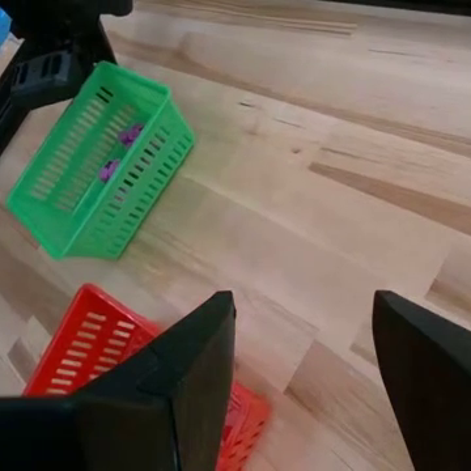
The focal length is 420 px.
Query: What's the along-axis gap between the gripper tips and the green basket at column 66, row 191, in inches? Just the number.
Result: 11
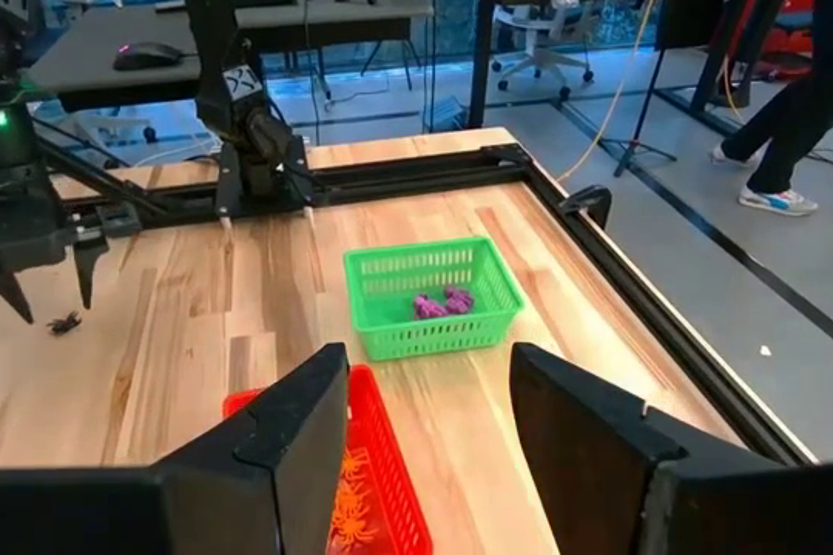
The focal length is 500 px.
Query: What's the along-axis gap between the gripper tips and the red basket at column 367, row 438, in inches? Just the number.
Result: 9
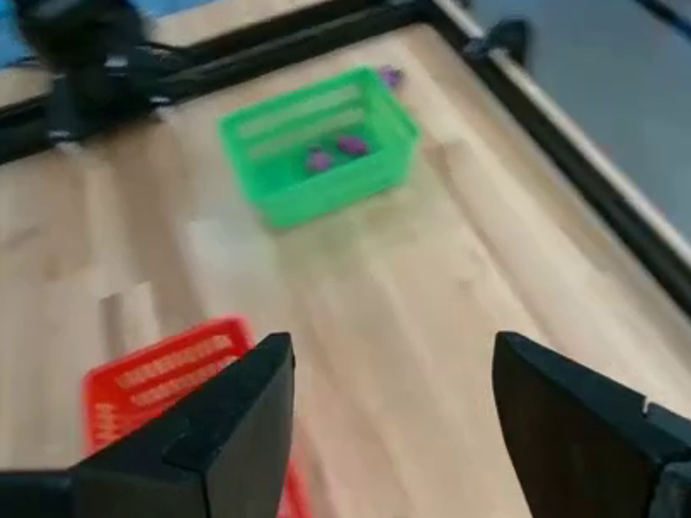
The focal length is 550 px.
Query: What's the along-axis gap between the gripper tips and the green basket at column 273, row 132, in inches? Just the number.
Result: 17
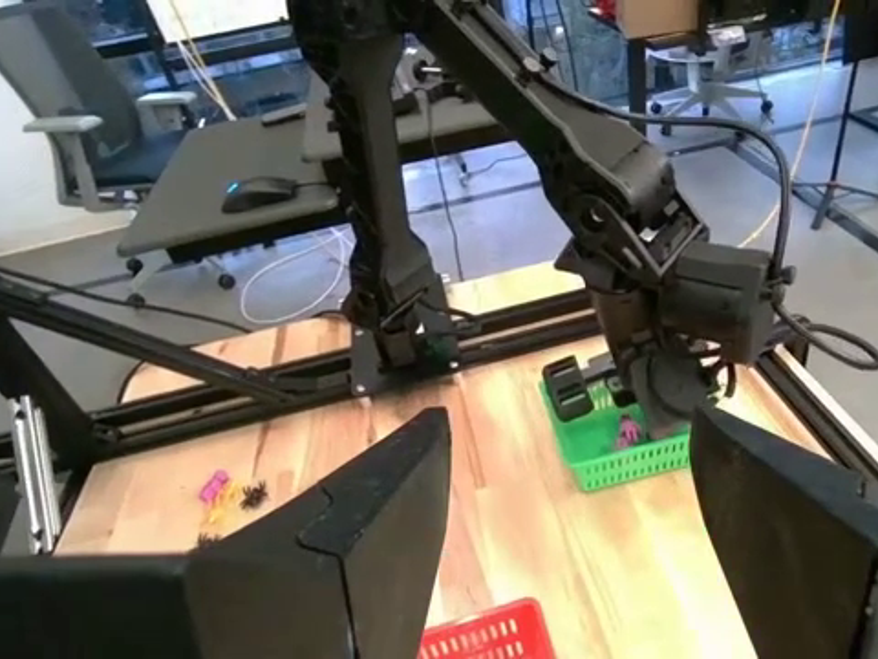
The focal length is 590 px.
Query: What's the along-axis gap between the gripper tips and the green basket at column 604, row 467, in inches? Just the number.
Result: 13
